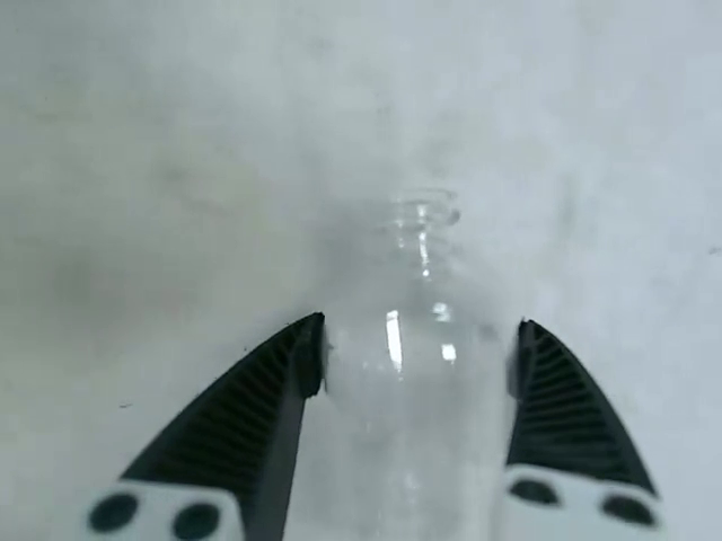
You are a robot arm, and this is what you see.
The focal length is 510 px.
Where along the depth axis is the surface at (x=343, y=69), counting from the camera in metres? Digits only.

0.110

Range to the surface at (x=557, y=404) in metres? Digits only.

0.097

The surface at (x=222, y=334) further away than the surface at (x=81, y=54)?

yes

